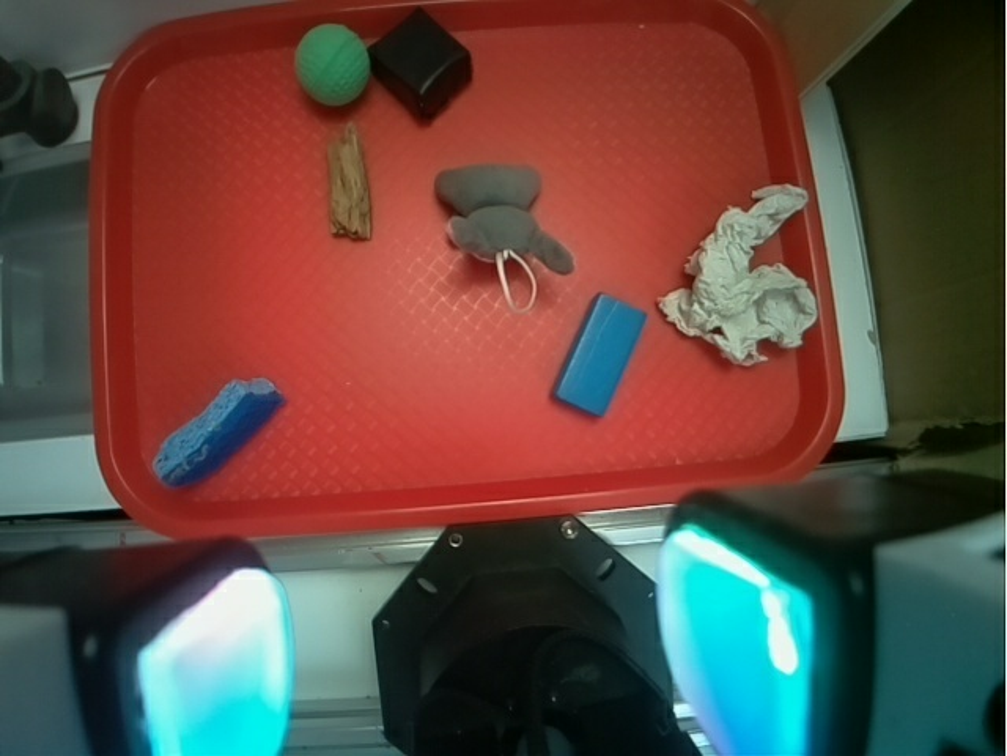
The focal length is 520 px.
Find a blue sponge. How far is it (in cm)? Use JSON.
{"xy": [219, 430], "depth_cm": 26.6}
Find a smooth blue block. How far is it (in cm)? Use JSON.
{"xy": [598, 355], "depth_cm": 27.0}
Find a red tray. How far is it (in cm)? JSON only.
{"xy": [252, 315], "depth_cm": 28.4}
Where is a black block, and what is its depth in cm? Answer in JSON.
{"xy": [420, 63], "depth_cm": 26.7}
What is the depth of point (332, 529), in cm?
26.3
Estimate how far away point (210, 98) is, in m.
0.291
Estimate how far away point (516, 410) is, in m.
0.280
